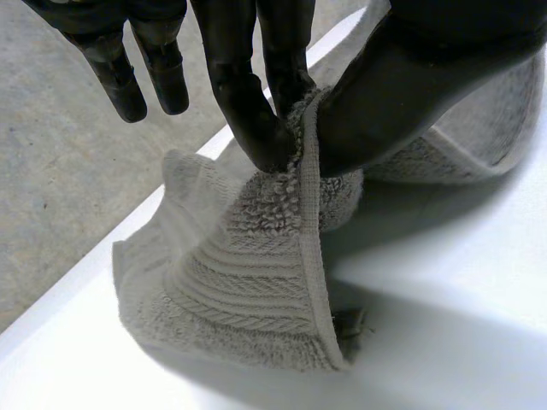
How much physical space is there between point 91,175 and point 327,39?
2.101 feet

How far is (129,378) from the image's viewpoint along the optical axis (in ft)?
0.723

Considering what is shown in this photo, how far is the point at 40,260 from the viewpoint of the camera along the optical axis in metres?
0.527

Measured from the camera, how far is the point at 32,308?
0.501 m

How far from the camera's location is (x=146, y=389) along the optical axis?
0.204 m

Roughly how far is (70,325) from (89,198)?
0.282 meters

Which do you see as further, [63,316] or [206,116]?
[206,116]

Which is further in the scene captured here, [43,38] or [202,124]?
[202,124]

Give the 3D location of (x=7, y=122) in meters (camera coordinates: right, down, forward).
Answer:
(-0.399, -0.128, 0.497)

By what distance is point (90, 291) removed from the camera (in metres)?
0.385

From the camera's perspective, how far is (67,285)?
0.481 metres

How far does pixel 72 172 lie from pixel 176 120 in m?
0.210

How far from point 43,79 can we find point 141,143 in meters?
0.172

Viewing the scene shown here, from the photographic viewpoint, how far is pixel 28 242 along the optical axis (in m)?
0.517

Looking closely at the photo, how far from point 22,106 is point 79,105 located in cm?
7.8

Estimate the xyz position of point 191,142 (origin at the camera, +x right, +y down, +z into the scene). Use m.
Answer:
(-0.167, -0.133, 0.678)

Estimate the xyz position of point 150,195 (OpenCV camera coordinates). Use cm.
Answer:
(-22.9, -2.4, 62.2)

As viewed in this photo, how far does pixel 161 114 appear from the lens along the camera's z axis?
0.639 metres

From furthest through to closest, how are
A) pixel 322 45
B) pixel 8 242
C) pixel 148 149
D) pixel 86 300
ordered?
pixel 322 45 → pixel 148 149 → pixel 8 242 → pixel 86 300

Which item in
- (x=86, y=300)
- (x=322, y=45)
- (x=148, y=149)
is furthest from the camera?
(x=322, y=45)

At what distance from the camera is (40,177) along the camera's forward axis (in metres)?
0.524

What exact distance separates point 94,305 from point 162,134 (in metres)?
0.383

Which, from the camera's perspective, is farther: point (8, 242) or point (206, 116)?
point (206, 116)
